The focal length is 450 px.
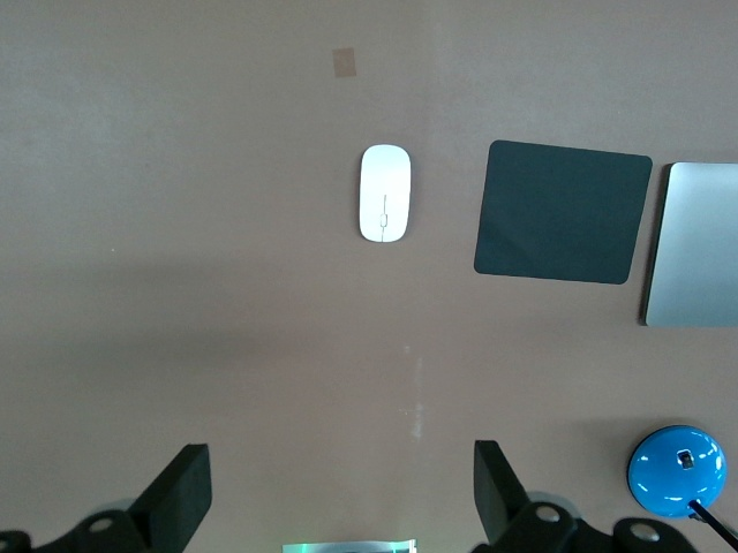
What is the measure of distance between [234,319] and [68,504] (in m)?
0.349

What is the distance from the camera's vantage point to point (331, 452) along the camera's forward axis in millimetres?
606

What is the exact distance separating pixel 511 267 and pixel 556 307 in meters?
0.083

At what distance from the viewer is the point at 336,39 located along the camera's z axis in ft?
1.615

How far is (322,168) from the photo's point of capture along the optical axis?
1.715ft

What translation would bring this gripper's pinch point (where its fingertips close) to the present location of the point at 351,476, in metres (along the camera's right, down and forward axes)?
(-0.019, 0.208, 0.452)

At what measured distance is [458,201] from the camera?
54.2cm

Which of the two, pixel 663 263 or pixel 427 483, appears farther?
pixel 427 483

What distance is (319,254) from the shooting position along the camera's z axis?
54.5cm

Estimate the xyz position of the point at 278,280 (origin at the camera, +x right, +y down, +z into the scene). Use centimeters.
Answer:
(-11.5, -0.1, 54.8)

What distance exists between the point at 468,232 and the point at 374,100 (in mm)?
192

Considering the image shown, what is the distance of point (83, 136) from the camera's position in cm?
49.6

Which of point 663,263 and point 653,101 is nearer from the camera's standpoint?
point 653,101

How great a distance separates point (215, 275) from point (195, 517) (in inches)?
17.04

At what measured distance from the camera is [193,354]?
1.842ft

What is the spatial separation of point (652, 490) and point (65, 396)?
0.808 metres

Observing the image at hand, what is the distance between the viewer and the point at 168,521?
0.395 ft

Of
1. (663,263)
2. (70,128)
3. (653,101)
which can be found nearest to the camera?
(70,128)

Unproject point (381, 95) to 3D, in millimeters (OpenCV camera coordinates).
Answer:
(10, -213, 509)

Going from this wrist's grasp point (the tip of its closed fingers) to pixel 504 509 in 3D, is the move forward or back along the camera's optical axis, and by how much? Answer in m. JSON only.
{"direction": "back", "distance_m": 0.051}

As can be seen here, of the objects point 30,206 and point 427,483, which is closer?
point 30,206

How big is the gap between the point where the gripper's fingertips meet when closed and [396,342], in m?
0.415

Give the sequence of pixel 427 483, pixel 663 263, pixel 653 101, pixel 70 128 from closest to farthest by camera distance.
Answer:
pixel 70 128
pixel 653 101
pixel 663 263
pixel 427 483

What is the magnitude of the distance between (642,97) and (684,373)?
37.7 centimetres

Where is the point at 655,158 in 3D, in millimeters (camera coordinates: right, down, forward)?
(349, -152, 547)

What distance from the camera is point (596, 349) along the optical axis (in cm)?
59.9

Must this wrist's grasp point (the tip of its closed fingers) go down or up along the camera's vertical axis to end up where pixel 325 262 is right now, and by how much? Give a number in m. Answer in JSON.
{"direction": "up", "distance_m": 0.086}
